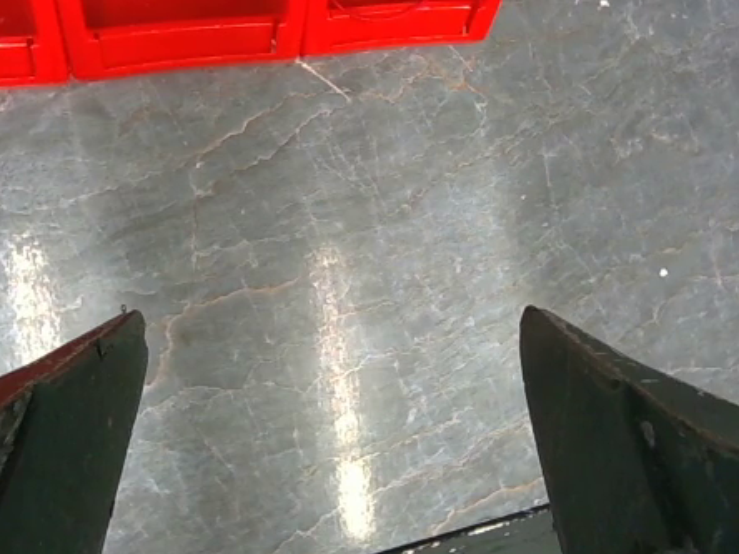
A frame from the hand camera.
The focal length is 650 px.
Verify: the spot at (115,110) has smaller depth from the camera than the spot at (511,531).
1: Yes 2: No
1
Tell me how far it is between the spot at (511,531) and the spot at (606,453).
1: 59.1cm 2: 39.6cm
2
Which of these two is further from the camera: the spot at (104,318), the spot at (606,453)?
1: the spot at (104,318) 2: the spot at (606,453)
1
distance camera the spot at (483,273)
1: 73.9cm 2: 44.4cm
2
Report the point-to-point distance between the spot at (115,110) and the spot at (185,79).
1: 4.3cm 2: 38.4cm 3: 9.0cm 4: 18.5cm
1
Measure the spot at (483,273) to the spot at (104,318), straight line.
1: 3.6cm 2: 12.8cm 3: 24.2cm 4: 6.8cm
3
